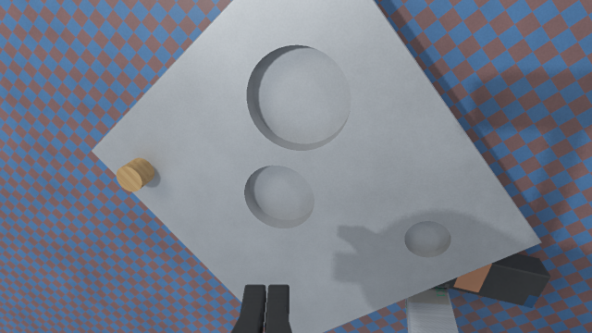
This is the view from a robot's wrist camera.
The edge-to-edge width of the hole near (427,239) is 2.3 cm.
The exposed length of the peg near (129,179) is 1.2 cm.
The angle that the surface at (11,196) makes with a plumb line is 90 degrees.
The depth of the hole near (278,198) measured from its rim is 0.9 cm.
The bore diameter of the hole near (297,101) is 5.1 cm.
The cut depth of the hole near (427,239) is 0.4 cm.
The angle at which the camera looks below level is 63 degrees.
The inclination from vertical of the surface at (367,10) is 90 degrees.
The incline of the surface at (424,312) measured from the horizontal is 90 degrees.
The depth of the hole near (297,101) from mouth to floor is 1.0 cm.
